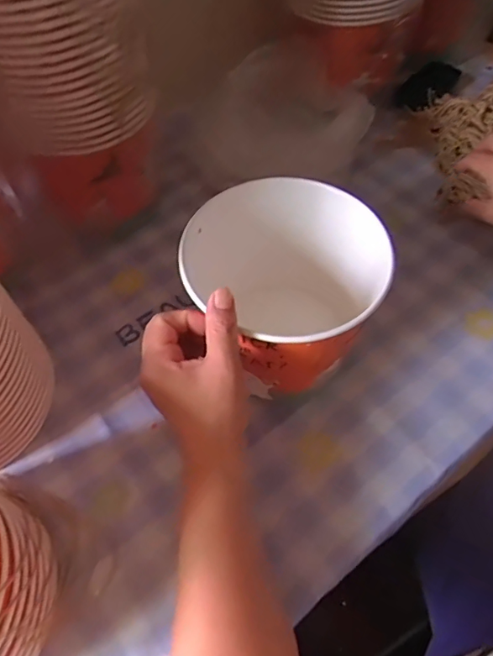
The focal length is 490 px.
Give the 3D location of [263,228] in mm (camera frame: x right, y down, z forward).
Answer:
(16, -98, 478)

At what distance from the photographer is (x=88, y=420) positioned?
0.451 m

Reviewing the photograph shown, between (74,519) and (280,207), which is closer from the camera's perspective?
(74,519)

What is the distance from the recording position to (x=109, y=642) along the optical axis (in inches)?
14.07

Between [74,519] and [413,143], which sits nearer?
[74,519]

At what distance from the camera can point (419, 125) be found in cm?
65.9

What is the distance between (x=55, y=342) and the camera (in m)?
0.495

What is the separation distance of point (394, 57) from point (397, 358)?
1.396 feet

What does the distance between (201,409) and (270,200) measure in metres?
0.218

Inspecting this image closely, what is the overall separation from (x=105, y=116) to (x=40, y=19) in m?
0.092

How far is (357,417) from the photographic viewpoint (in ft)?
1.460

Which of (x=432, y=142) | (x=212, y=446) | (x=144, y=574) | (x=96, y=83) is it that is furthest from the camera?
(x=432, y=142)

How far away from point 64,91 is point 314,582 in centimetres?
44.3

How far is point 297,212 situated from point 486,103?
0.350 m

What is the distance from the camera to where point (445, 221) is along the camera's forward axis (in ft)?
1.881

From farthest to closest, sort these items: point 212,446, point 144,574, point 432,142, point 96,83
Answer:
1. point 432,142
2. point 96,83
3. point 144,574
4. point 212,446

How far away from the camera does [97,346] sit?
49.6 cm

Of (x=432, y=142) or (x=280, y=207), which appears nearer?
(x=280, y=207)

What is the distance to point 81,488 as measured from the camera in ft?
1.369

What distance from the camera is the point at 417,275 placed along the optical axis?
0.539m

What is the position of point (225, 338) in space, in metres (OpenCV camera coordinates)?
(-0.014, 0.006, 0.316)

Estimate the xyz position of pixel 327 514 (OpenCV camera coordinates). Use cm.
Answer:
(6.5, 14.8, 39.7)

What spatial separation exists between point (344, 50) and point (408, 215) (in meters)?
0.221
